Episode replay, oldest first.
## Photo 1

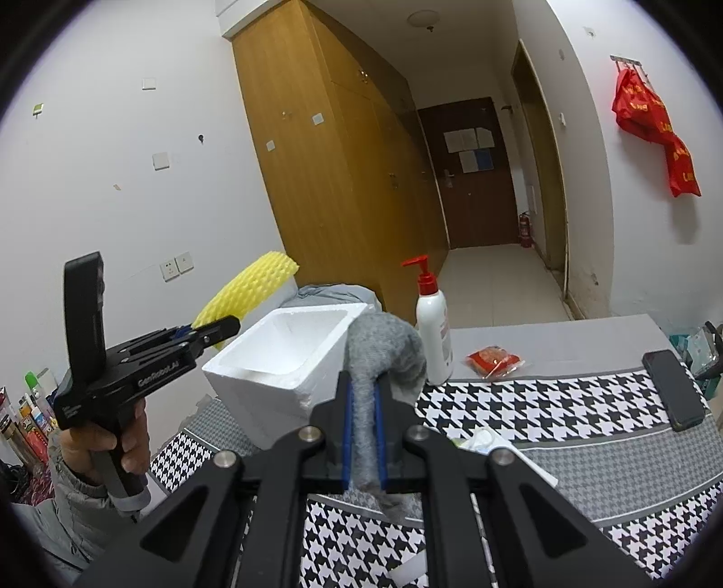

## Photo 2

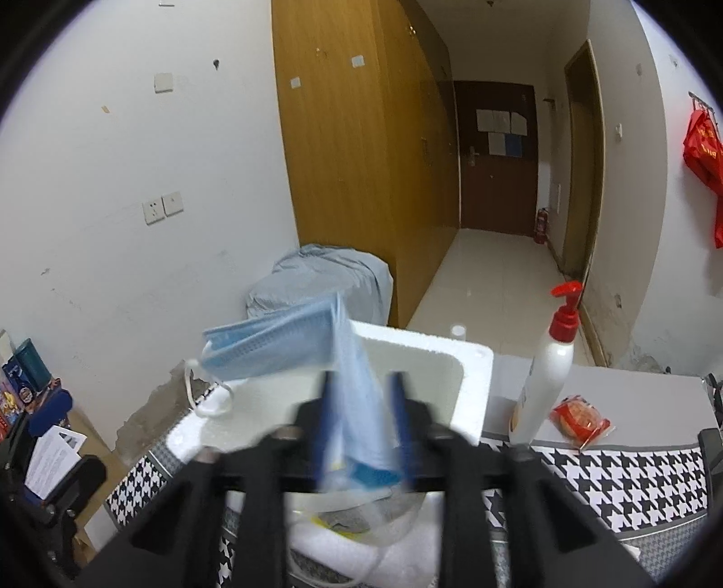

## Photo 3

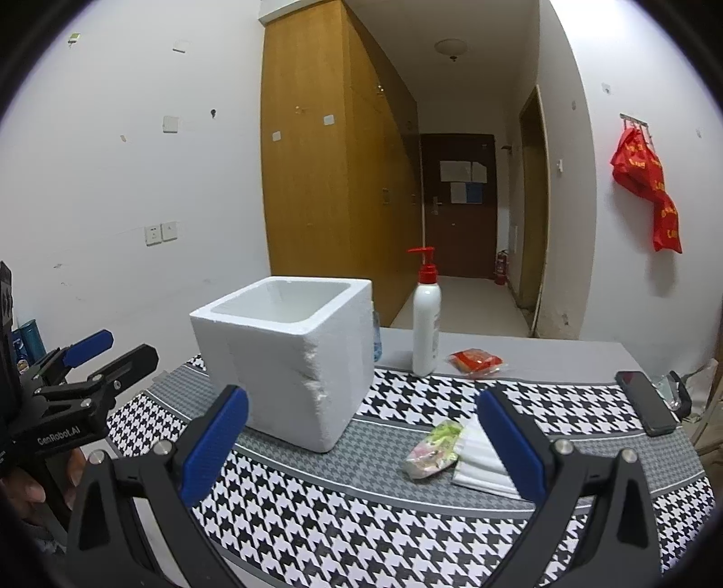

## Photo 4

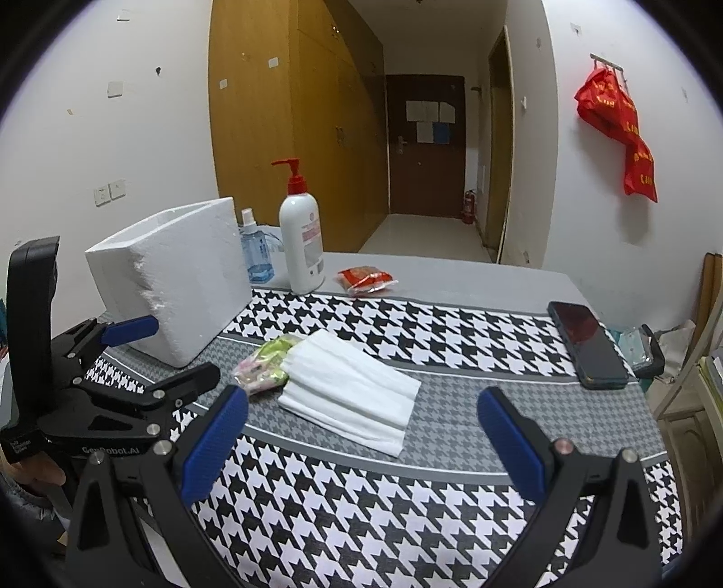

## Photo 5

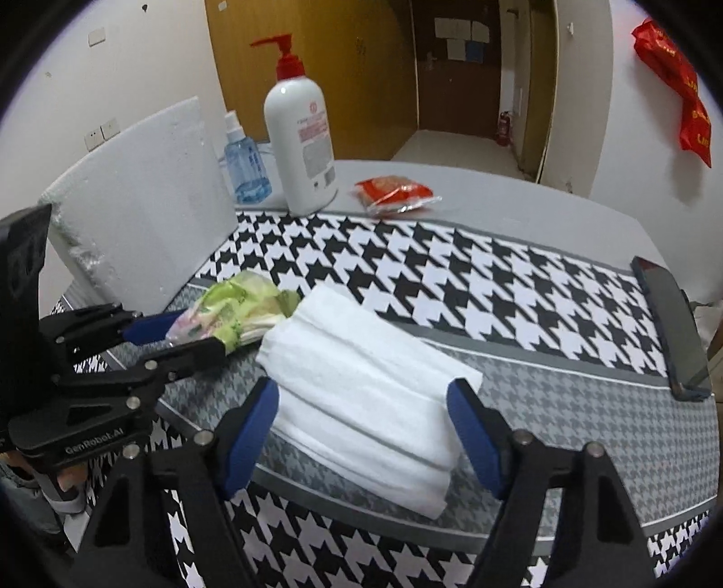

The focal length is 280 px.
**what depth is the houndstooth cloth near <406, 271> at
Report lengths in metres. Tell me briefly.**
I'd estimate 0.21 meters.

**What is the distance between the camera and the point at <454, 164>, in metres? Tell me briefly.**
I'd estimate 2.14 meters.

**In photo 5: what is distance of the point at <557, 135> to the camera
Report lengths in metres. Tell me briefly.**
It's about 1.08 meters away.

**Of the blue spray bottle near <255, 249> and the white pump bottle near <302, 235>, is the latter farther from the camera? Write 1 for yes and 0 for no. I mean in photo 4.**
0

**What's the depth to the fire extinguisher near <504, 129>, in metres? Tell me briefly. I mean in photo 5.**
The depth is 2.43 meters.

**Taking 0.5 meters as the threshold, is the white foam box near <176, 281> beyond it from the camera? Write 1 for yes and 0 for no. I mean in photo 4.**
0

